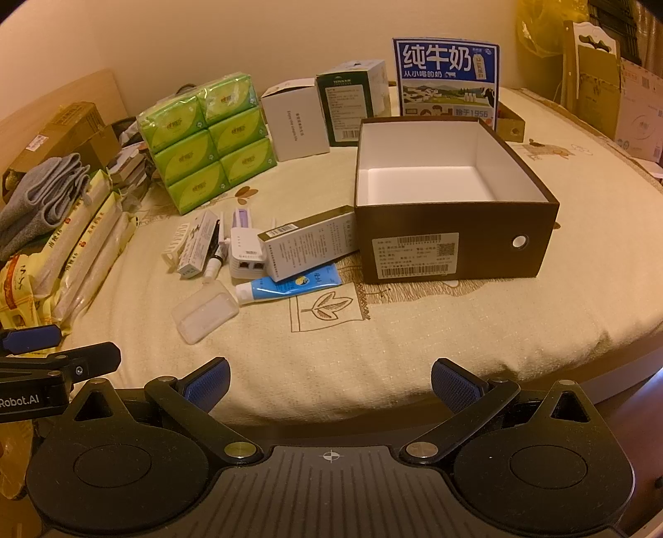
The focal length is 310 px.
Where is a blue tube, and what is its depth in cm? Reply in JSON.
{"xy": [290, 286], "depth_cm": 41.1}
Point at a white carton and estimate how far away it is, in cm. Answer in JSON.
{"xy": [296, 124], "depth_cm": 66.8}
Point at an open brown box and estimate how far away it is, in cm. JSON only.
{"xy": [452, 244], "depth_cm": 33.8}
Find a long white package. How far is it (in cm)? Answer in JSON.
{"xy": [309, 244], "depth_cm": 40.2}
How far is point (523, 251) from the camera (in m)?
0.330
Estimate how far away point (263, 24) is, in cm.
94.8
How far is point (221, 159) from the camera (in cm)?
62.7
